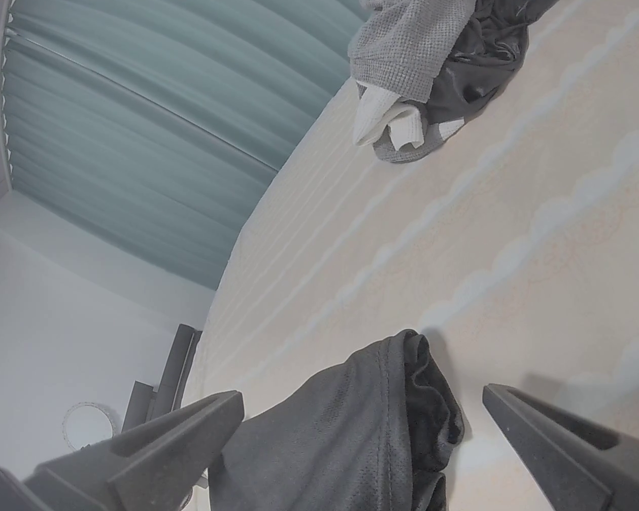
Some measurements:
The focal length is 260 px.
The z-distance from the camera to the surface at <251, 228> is 1.198 m.
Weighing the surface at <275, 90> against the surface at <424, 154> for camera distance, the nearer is the surface at <424, 154>.
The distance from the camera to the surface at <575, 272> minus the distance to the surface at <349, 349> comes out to -0.122 m.
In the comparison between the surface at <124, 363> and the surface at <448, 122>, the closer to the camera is the surface at <448, 122>.
